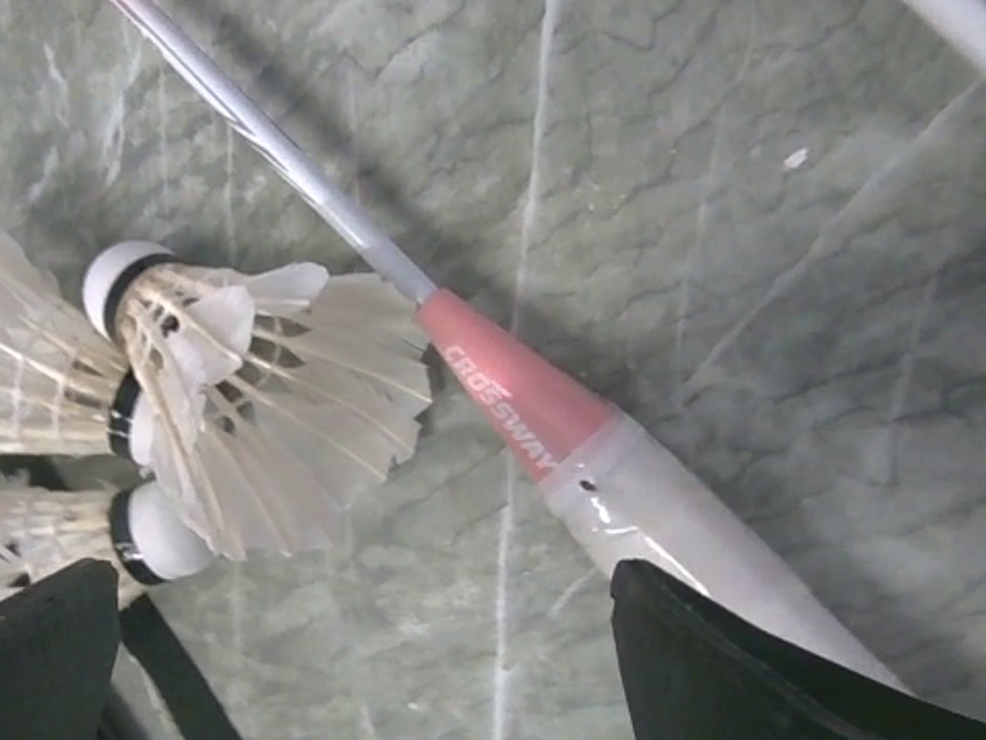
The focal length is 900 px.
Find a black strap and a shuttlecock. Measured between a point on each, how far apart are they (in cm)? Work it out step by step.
Black strap: pixel (149, 639), depth ≈ 27.2 cm
Shuttlecock: pixel (216, 321), depth ≈ 17.0 cm
Offset across the image ≈ 9.0 cm
Depth offset = 27.2 − 17.0 = 10.2 cm
Straight-line distance = √(offset across the image² + depth offset²) = √(9.0² + 10.2²) = 13.6 cm
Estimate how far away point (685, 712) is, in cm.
11.0
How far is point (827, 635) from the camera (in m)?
0.167
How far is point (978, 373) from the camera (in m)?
0.159
